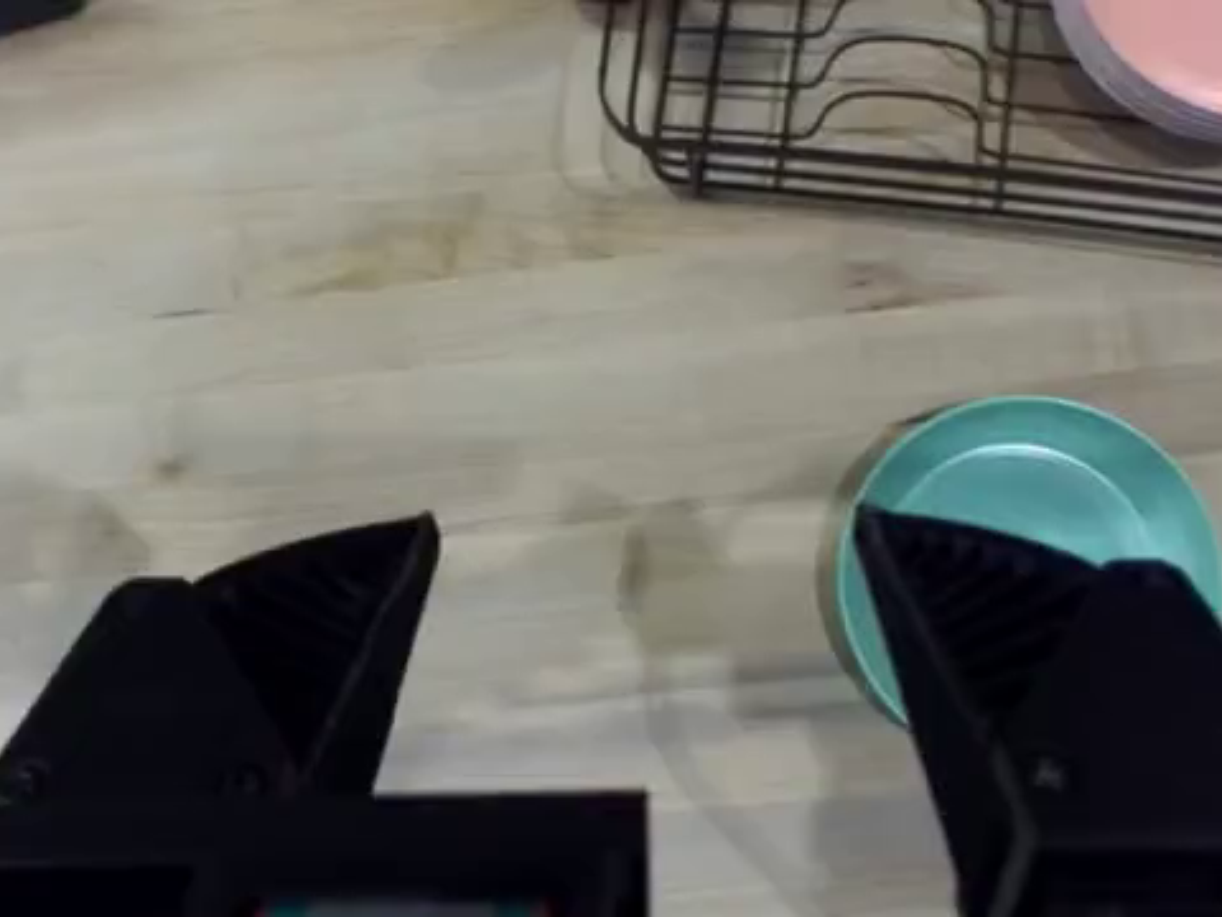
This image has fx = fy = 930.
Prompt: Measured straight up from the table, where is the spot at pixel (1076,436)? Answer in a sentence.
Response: Relative to the table, the height of the spot at pixel (1076,436) is 1.5 cm.

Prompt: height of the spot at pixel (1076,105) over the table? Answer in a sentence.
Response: The spot at pixel (1076,105) is 0.0 cm above the table.

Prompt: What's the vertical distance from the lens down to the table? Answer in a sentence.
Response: The camera is 47.5 cm above the table.

